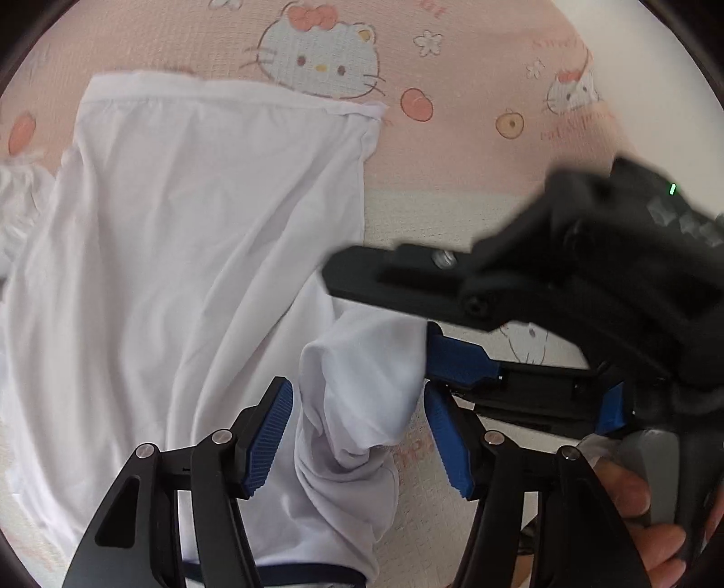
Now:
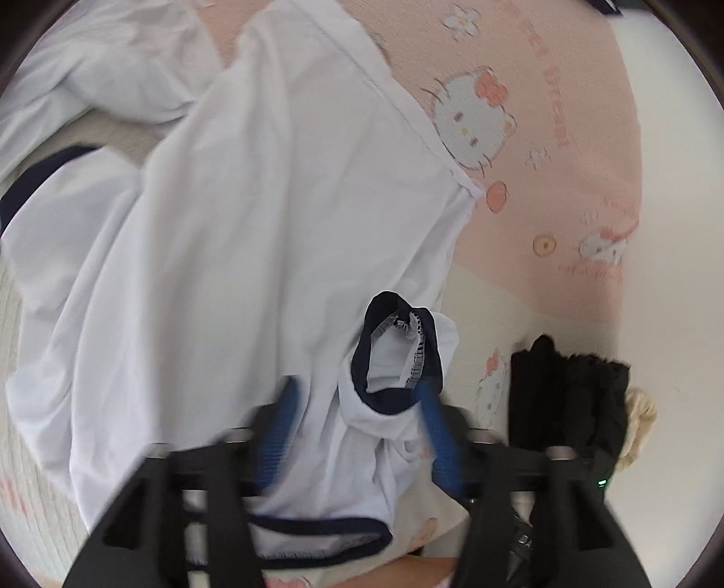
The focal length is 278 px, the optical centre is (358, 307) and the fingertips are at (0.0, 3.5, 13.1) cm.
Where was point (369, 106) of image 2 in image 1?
[184, 119]
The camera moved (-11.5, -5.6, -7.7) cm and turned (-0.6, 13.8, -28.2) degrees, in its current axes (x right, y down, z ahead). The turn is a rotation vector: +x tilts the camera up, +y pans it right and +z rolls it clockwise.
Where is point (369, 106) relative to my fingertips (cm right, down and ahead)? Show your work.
In image 1: (184, 119)
Lens distortion: too large to triangulate
Depth by eye ≈ 22.4 cm
Right of the camera ≈ 1.1 cm
Down from the camera ≈ -20.0 cm
From the fingertips = (right, down, depth) - fingertips = (1.1, -20.0, 22.4) - (0.0, 3.5, 13.1) = (1.1, -23.5, 9.3) cm
Between the fingers? no
